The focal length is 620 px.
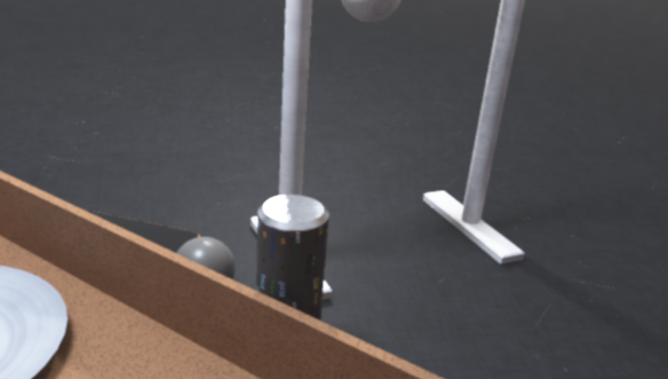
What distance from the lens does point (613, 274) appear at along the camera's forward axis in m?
0.670

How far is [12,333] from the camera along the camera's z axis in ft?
1.645

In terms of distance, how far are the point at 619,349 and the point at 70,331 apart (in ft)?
1.563

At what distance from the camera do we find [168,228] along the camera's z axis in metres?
0.674

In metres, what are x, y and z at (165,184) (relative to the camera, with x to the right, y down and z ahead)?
(-0.214, -0.006, 0.788)

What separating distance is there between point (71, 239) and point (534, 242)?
1.632 feet

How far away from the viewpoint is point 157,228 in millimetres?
672

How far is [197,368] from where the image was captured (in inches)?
19.24

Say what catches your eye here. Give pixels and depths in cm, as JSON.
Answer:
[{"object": "can", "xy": [293, 252], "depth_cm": 44.9}]

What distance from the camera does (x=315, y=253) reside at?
1.500ft

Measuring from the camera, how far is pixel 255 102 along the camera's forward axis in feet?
3.664

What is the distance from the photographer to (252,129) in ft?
3.247

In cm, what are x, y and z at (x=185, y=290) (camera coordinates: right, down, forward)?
(-11.9, 8.1, 49.8)

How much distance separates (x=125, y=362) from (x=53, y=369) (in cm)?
5.3
